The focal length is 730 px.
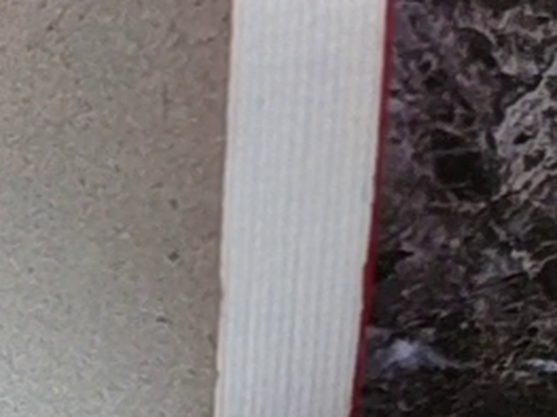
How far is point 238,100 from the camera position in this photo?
0.253ft

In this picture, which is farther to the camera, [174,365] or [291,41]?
[174,365]

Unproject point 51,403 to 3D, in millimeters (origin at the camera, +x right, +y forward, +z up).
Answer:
(-33, 101, -29)

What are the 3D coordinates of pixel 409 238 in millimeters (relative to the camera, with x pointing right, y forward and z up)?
(17, 93, -4)

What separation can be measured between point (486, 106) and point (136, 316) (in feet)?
0.175

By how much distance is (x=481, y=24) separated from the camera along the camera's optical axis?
86 mm

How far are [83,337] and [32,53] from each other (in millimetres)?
39

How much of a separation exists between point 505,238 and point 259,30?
0.042m

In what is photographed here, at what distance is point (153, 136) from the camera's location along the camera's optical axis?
0.090 m

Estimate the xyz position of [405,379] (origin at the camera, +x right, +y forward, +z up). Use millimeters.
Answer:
(17, 97, -24)

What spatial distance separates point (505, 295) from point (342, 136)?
0.033 meters

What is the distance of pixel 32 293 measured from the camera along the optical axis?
98mm

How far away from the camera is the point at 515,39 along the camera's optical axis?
86 mm

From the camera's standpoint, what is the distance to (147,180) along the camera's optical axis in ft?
0.301

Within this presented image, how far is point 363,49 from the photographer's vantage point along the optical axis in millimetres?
75

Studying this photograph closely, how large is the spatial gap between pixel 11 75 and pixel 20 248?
0.024 meters

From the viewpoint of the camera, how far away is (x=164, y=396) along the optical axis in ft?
0.322

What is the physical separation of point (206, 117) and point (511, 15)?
0.132 ft

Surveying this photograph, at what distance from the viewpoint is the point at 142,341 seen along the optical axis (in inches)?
3.81
